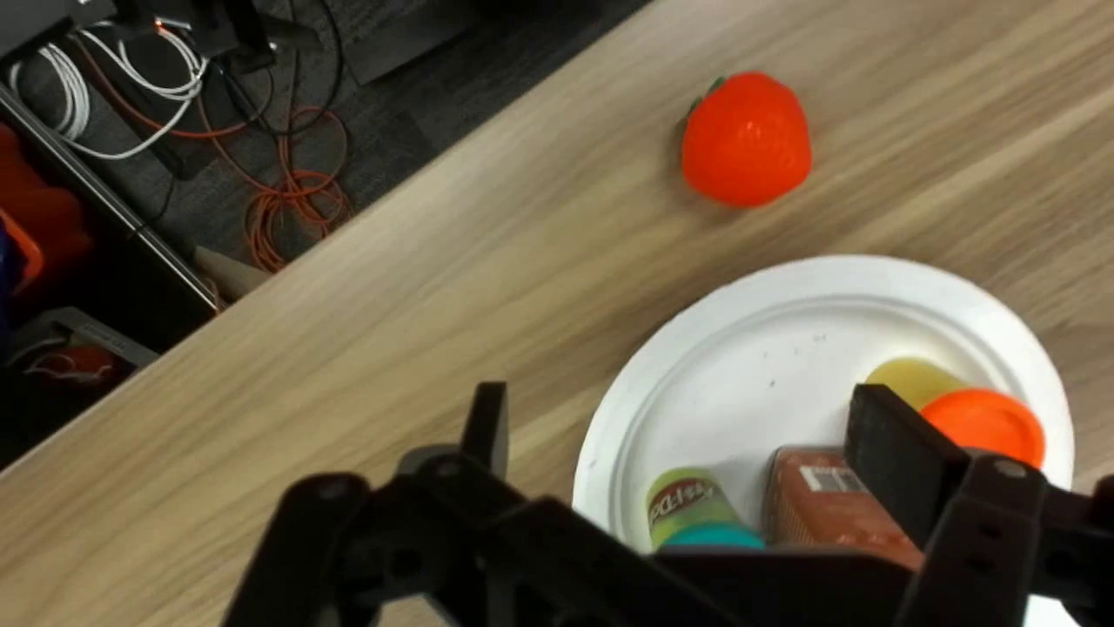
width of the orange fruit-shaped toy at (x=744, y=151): 42 mm
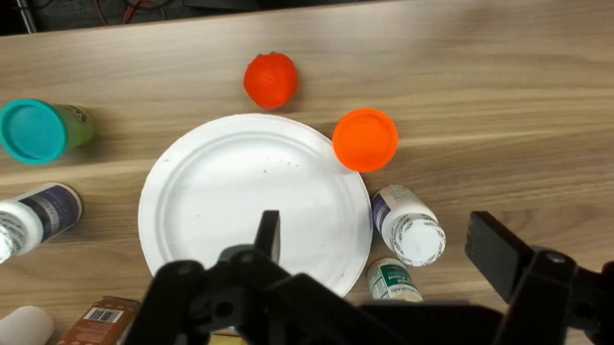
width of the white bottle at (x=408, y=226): 44 mm
